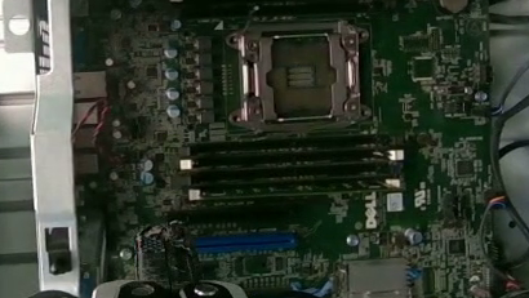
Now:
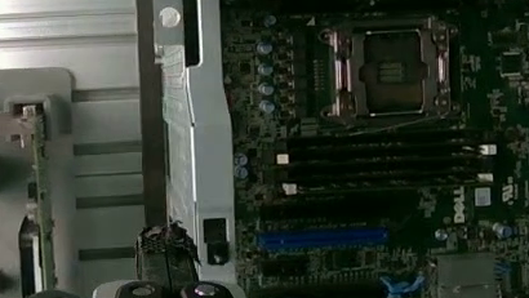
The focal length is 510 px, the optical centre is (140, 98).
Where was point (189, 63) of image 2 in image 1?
[39, 71]
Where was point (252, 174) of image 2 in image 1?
[159, 180]
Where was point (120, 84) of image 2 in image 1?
[31, 88]
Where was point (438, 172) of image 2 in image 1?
[347, 177]
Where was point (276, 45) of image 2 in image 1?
[183, 50]
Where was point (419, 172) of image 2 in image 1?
[329, 177]
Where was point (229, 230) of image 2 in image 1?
[71, 239]
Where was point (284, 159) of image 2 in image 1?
[187, 164]
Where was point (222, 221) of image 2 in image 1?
[65, 230]
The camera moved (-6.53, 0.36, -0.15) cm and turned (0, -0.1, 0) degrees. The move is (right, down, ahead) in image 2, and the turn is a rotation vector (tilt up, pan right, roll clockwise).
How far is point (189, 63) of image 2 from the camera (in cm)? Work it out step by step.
Same point in image 1: (39, 71)
Lens distortion: small
Corrected for the turn = (39, 71) rotated by (0, 0.1, 0) degrees = (40, 71)
Shift in x = 40 - 189 = -149 px
Pixels from centre = 40 - 140 = -100 px
Depth = (focal length * move right - pixels from centre * move ahead) / shift = (510 * (-6.53) - (-100) * (-0.15)) / (-149) = (-3330.3 - 15) / (-149) = -3345.3 / (-149) = 22.5 cm
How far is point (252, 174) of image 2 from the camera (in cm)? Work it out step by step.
Same point in image 1: (159, 180)
Lens distortion: small
Corrected for the turn = (159, 180) rotated by (0, 0.1, 0) degrees = (160, 180)
Shift in x = 160 - 252 = -92 px
Pixels from centre = 160 - 140 = 20 px
Depth = (focal length * move right - pixels from centre * move ahead) / shift = (510 * (-6.53) - 20 * (-0.15)) / (-92) = (-3330.3 - (-3)) / (-92) = -3327.3 / (-92) = 36.2 cm
